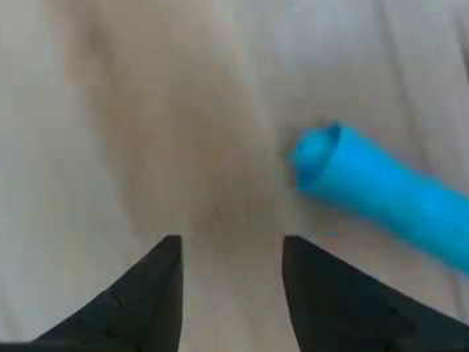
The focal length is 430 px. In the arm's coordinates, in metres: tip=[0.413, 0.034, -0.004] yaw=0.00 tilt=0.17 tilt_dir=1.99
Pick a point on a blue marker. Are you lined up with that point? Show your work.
Blue marker: at (440, 234)
Spot straight below the gripper: (232, 240)
Offset right in the image ≈ 0.047 m
Offset up in the image ≈ 0.008 m
Image right, in the arm's axes = (cos(yaw), sin(yaw)) = (cos(0.00), sin(0.00)) = (1.000, 0.000)
Image up, in the arm's axes = (-sin(yaw), cos(yaw)) = (0.000, 1.000)
Move = offset right * image right + offset up * image up = 0.047 * (1.000, 0.000) + 0.008 * (0.000, 1.000) = (0.047, 0.008) m
Goal = tip + move = (0.413, 0.034) + (0.047, 0.008) = (0.460, 0.042) m
Distance to move = sqrt(0.047^2 + 0.008^2) = 0.048 m
Lined up (within 0.02 m)? 0.048 >= 0.02, so no
